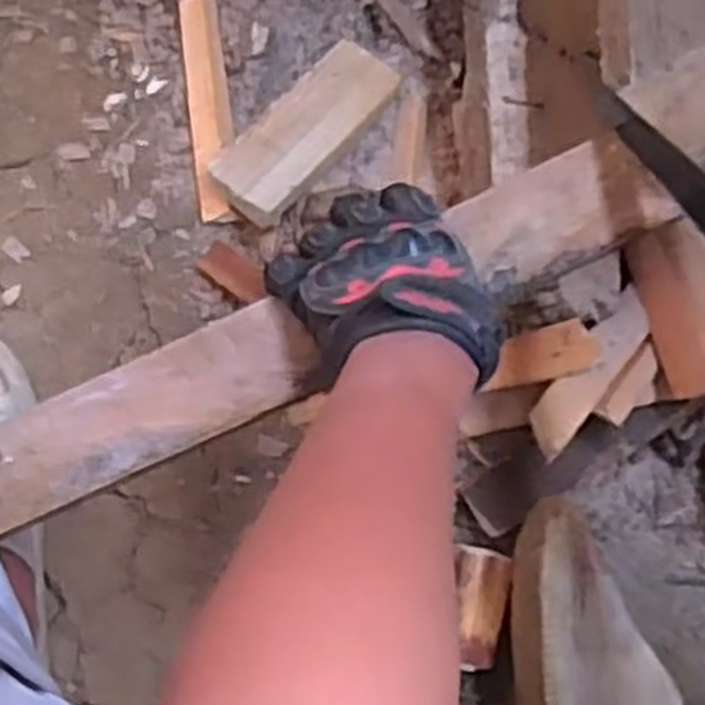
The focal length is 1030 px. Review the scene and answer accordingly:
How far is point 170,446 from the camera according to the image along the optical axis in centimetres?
57.1

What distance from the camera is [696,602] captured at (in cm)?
78.6

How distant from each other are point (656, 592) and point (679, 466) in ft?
0.318

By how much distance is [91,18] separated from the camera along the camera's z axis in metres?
0.808

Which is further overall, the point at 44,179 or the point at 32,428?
the point at 44,179

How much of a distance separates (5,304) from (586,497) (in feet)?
1.515

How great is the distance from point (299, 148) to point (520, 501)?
30.5 centimetres

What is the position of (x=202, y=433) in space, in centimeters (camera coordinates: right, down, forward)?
(-8.5, 4.6, 57.4)

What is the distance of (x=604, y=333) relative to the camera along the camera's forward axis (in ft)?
2.442

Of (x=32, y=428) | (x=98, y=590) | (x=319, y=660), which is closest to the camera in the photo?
(x=319, y=660)

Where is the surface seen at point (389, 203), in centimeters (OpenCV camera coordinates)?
(2.0, -8.3, 58.7)

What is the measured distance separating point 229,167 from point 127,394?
242 millimetres

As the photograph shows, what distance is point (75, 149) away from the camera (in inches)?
30.89

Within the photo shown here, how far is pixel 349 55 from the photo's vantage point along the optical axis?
0.821 meters

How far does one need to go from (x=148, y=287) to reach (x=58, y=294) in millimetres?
67

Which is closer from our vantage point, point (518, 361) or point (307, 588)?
point (307, 588)

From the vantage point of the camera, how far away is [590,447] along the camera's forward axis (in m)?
0.752

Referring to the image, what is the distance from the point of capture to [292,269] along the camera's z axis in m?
0.569

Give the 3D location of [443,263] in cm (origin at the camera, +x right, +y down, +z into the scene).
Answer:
(4.6, -4.5, 53.2)

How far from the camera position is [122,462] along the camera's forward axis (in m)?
0.565

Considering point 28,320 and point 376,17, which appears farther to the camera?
point 376,17

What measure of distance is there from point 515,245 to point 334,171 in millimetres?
260

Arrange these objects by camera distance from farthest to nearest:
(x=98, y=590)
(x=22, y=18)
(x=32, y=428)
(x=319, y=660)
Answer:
1. (x=22, y=18)
2. (x=98, y=590)
3. (x=32, y=428)
4. (x=319, y=660)
